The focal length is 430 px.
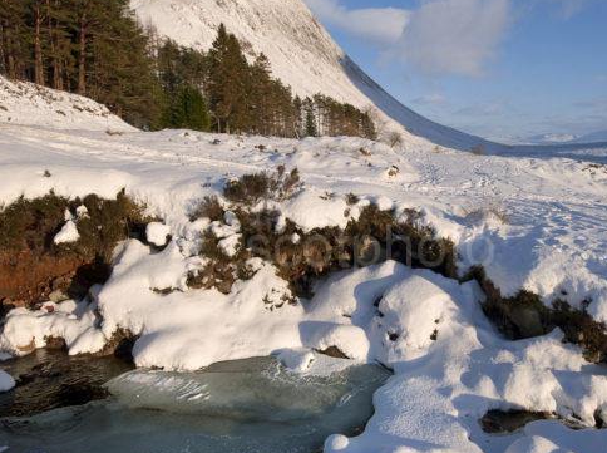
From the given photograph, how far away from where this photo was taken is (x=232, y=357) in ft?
33.4

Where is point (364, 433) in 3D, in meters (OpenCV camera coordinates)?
(1.07, 3.59, 7.22)

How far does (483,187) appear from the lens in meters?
17.1

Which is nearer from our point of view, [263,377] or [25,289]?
[263,377]

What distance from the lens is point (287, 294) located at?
448 inches

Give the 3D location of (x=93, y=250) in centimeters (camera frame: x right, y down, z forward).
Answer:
(-540, 69, 1249)

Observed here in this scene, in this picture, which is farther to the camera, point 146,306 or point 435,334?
point 146,306

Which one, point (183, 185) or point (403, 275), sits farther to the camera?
point (183, 185)

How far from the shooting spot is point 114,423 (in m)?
8.41

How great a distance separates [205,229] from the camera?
12189 mm

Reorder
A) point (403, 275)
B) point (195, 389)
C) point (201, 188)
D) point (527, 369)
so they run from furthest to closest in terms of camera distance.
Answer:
point (201, 188)
point (403, 275)
point (195, 389)
point (527, 369)

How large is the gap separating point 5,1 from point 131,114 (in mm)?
11362

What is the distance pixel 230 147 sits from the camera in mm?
22469

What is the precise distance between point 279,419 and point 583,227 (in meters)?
9.28

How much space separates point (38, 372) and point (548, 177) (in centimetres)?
2170

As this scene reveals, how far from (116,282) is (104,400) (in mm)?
3181

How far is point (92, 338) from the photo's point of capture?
11.0 m

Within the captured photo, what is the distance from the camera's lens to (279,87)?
190ft

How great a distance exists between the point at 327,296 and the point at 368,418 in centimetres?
370

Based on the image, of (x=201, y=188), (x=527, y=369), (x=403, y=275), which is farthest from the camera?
(x=201, y=188)

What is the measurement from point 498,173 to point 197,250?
15603mm

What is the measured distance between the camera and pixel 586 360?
7689 millimetres

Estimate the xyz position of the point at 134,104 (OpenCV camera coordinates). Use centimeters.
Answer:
(-1346, -988, 3926)
